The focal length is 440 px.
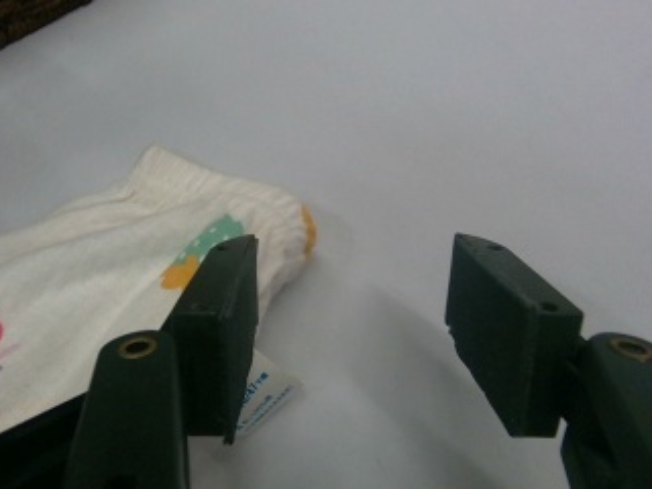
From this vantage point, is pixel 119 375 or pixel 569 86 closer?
pixel 119 375

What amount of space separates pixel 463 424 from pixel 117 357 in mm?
90

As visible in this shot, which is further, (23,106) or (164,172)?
(23,106)

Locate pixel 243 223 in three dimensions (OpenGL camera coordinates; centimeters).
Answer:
(-2.5, 0.7, -13.5)

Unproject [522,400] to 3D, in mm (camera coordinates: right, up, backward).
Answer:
(32, -26, -74)

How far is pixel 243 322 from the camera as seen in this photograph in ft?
0.280

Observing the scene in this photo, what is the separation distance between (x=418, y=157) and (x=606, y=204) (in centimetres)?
6.4

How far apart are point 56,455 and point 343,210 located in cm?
11.5

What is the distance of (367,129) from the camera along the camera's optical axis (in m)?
0.180

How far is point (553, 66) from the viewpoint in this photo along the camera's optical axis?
18.6cm

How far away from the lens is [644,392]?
5.9cm

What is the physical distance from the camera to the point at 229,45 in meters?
0.227

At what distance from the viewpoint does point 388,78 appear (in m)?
0.196

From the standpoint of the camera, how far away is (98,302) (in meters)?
0.125

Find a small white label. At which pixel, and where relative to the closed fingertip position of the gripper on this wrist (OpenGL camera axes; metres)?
(265, 392), offset (-0.022, -0.031, -0.005)

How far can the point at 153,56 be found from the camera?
0.757 ft

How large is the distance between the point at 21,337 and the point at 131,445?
94 mm

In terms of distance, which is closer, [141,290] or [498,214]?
[141,290]
